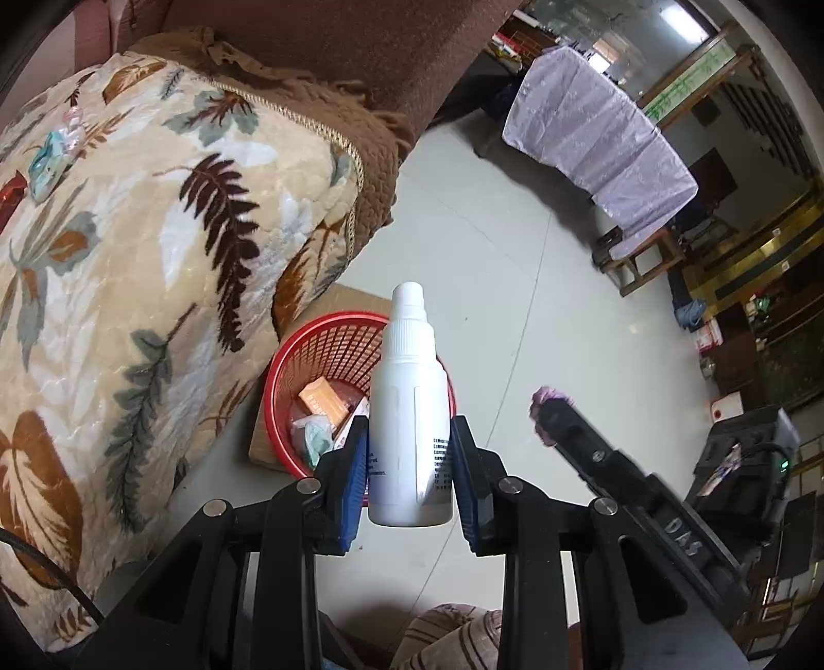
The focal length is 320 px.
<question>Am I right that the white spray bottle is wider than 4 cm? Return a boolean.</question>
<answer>false</answer>
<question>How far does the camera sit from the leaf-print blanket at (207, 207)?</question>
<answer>approximately 20 cm</answer>
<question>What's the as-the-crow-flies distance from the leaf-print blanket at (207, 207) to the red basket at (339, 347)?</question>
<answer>approximately 24 cm</answer>
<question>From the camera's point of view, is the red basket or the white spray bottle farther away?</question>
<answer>the red basket</answer>
